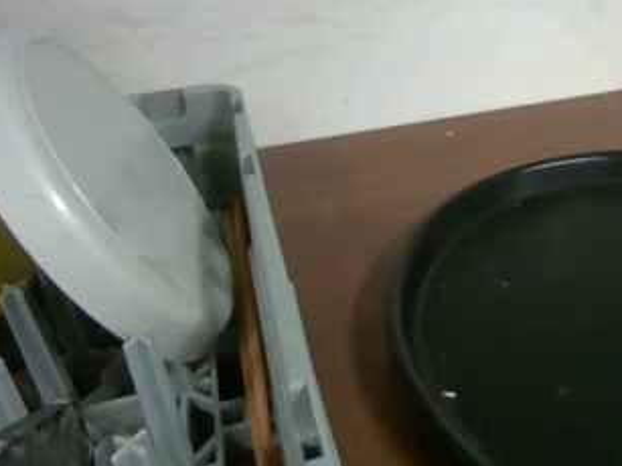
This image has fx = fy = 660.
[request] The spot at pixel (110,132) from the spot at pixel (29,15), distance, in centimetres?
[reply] 26.4 cm
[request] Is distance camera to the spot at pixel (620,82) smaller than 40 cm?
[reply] no
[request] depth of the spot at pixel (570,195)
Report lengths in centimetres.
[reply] 48.0 cm
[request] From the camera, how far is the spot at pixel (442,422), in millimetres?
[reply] 296 mm
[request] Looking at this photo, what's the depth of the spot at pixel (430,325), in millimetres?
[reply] 376 mm
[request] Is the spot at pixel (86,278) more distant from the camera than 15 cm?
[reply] yes
